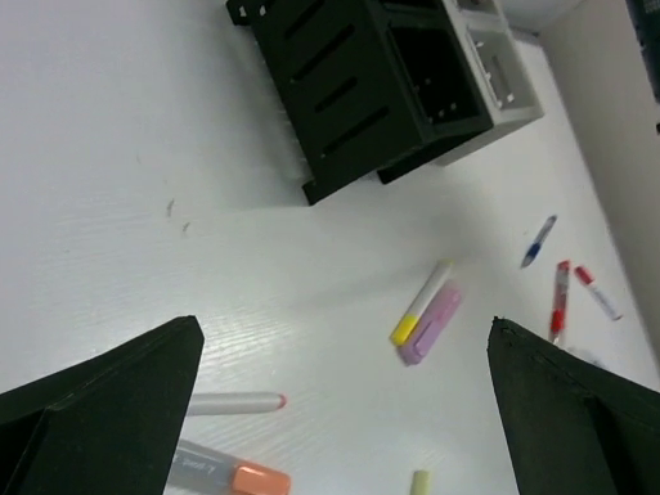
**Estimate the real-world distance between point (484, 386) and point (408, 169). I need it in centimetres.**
About 23.7 cm

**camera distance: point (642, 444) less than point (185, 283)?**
Yes

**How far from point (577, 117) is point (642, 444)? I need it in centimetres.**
About 100.9 cm

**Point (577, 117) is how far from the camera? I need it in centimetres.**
About 93.7 cm

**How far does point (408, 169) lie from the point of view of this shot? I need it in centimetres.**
About 47.9 cm

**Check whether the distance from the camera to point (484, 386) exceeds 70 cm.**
No

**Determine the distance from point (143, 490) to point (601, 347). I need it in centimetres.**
About 73.4 cm

